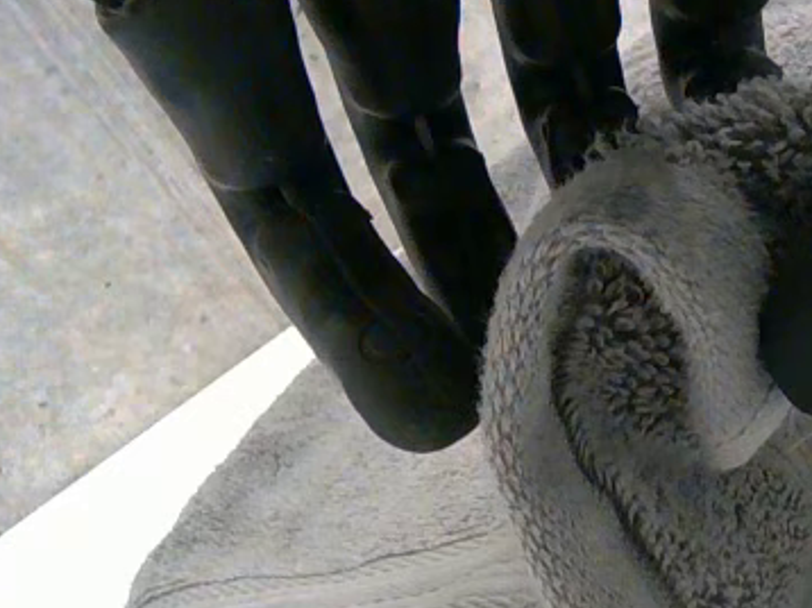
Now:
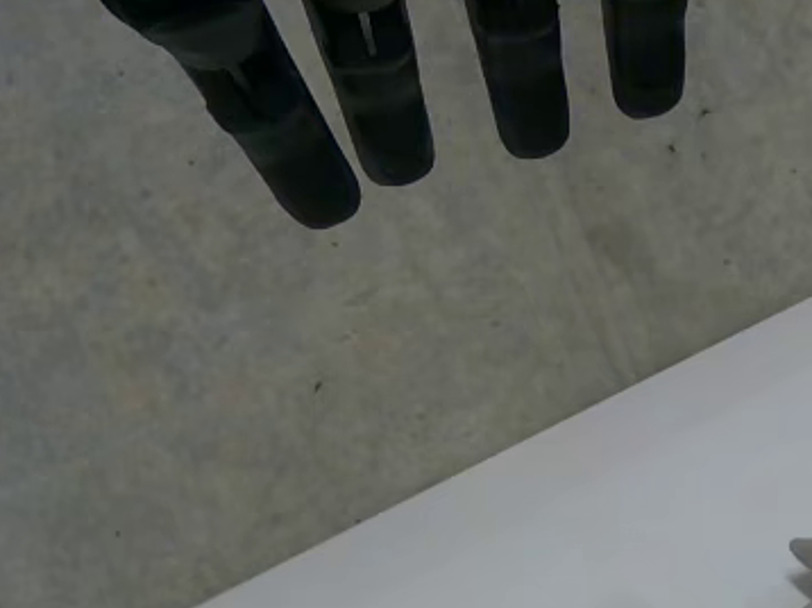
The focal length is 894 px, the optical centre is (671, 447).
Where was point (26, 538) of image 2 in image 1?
out of view
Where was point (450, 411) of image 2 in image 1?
[80, 392]
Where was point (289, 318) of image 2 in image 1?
out of view
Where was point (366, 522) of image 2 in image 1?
[7, 534]
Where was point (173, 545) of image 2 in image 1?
out of view
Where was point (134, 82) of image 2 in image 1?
out of view
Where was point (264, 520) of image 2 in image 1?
out of view
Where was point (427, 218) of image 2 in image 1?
out of view
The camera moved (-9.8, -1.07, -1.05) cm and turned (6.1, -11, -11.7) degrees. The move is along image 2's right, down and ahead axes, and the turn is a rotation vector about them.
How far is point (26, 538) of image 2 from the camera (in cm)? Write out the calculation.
Match in image 1: out of view, so can't triangulate
Depth by eye ≈ 56.8 cm
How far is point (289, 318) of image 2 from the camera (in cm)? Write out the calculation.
Match in image 1: out of view, so can't triangulate
Depth by eye ≈ 60.1 cm
